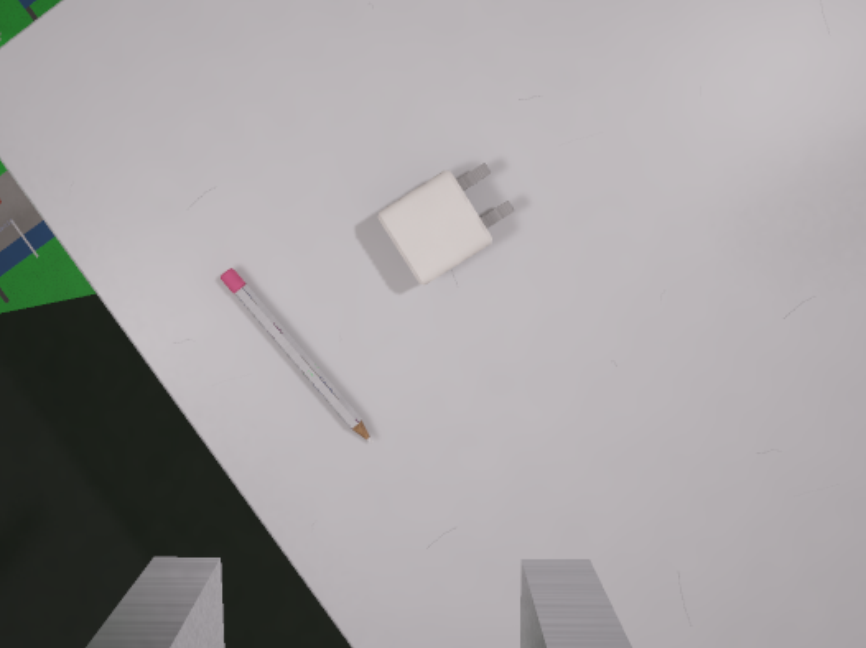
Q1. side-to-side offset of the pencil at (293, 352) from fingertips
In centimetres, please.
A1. left 5.7

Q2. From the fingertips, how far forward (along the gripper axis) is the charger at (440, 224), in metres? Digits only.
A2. 0.218

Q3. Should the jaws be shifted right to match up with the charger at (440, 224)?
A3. Yes.

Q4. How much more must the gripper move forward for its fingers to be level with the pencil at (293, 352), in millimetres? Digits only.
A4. 233

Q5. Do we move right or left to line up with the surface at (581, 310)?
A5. right

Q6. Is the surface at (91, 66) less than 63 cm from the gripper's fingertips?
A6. Yes.

